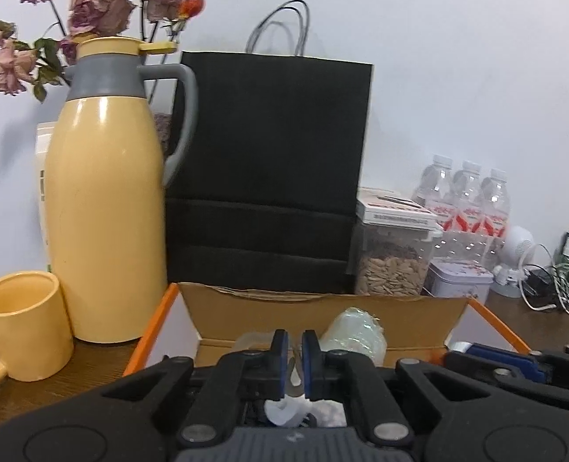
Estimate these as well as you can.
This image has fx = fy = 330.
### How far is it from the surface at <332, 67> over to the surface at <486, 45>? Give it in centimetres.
36.0 cm

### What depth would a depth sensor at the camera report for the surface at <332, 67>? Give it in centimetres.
37.9 cm

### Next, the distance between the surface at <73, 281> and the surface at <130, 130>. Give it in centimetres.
15.8 cm

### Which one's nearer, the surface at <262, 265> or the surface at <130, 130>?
the surface at <130, 130>

